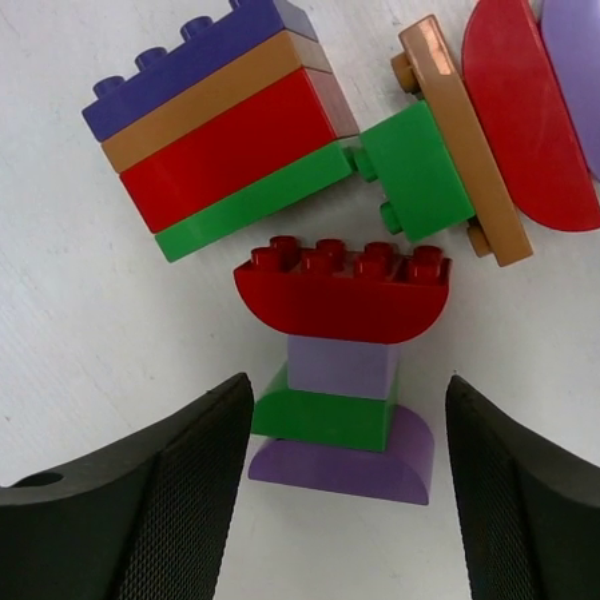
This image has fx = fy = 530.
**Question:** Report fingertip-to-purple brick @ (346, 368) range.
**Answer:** 0.5 inches

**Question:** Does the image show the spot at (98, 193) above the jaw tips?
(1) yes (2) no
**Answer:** (1)

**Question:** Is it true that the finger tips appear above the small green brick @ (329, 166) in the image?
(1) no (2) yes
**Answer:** (1)

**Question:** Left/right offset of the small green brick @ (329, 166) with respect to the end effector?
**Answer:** left by 0.2 inches

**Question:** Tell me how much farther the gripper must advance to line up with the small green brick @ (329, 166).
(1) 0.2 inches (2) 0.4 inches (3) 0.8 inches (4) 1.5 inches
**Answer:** (4)

